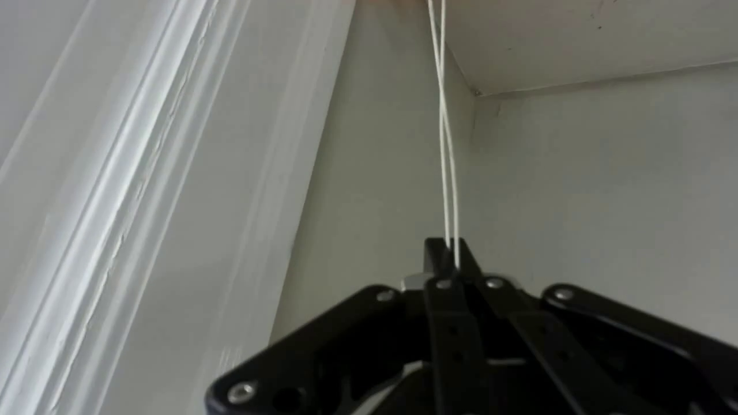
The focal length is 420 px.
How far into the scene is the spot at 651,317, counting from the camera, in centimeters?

11.0 cm

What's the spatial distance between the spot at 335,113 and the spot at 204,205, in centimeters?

15.5 cm

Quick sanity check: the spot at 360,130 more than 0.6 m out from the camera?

no

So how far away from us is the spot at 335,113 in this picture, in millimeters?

336 mm

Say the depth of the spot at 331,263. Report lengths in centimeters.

32.6 cm

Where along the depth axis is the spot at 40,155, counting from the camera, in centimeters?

19.0 cm

